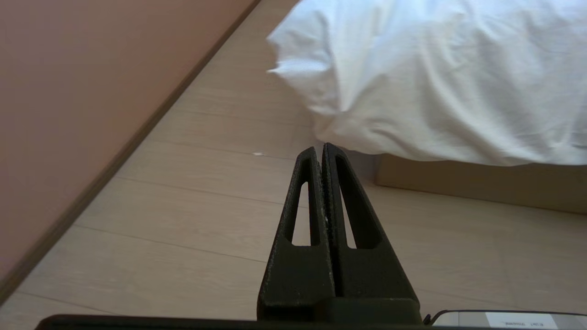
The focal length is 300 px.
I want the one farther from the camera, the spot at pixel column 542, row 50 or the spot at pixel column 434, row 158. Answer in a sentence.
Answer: Of the spot at pixel column 542, row 50 and the spot at pixel column 434, row 158, the one with the larger depth is the spot at pixel column 434, row 158.
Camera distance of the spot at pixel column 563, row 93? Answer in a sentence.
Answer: In camera coordinates, the spot at pixel column 563, row 93 has a depth of 0.541 metres.
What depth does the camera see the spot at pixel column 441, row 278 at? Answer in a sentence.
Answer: The distance between the lens and the spot at pixel column 441, row 278 is 0.777 metres.
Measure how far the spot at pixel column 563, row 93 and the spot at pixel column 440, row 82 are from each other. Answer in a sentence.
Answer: The distance of the spot at pixel column 563, row 93 from the spot at pixel column 440, row 82 is about 0.215 metres.
